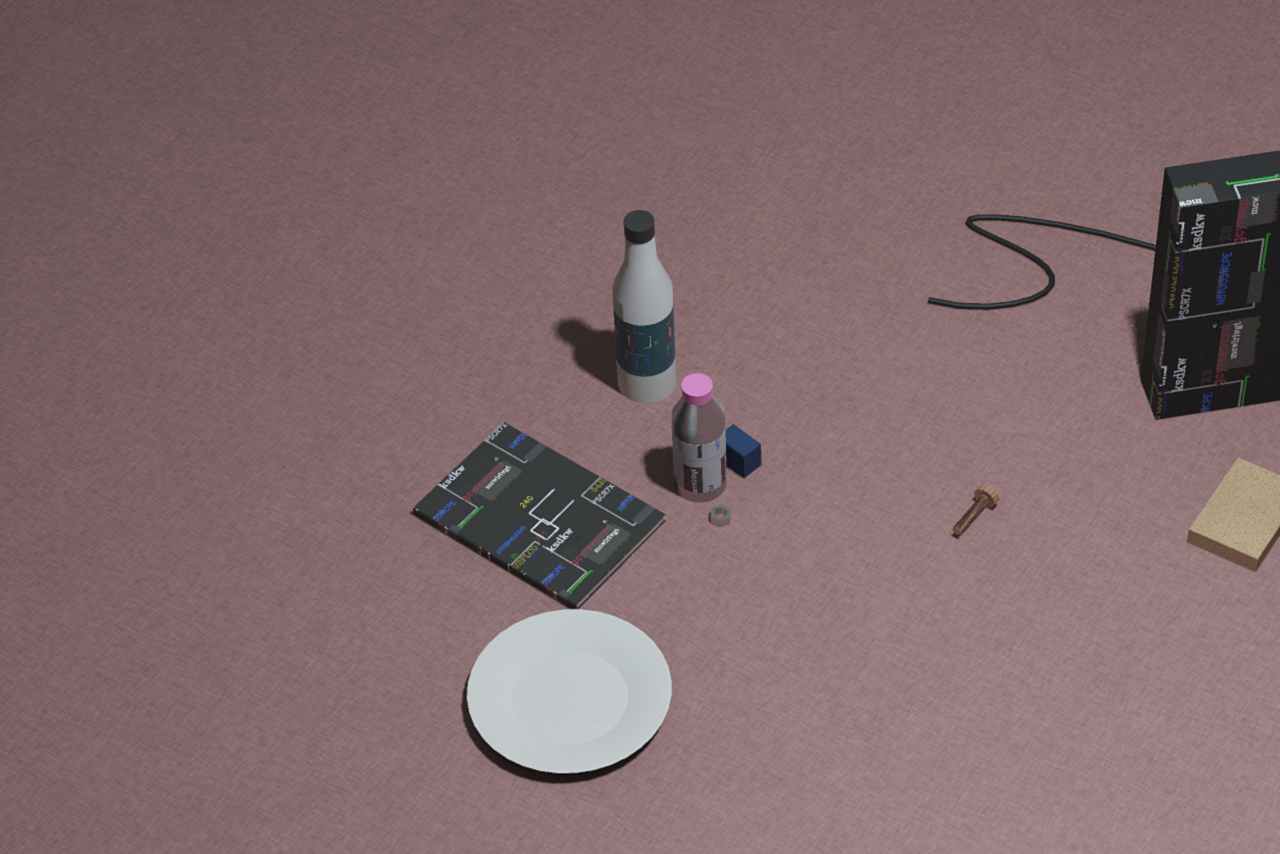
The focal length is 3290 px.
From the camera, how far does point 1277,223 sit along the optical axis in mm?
3125

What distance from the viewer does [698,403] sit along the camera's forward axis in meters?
3.165

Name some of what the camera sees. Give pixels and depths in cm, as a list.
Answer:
- bottle (643,316): 325.3 cm
- book (539,515): 323.9 cm

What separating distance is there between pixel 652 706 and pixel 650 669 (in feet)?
0.143

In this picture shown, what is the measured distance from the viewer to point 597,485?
10.705 feet

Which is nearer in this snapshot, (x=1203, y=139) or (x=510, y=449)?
(x=510, y=449)

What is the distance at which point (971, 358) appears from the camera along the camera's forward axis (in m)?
3.374

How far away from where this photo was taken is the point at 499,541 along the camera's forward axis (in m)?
3.219

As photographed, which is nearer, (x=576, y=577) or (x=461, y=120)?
(x=576, y=577)

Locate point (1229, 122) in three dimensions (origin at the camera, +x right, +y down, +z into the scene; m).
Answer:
(0.643, -0.332, 3.593)

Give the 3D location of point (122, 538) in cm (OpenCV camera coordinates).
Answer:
(-51.1, 11.0, 325.4)

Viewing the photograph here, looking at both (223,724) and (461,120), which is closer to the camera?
(223,724)

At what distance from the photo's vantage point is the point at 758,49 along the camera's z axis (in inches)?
145.68

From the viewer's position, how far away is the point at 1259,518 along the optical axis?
10.471ft

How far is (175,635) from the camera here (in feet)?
10.399

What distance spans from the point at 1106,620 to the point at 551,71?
0.967 meters

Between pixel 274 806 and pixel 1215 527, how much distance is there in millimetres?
941

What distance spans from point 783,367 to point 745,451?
153mm
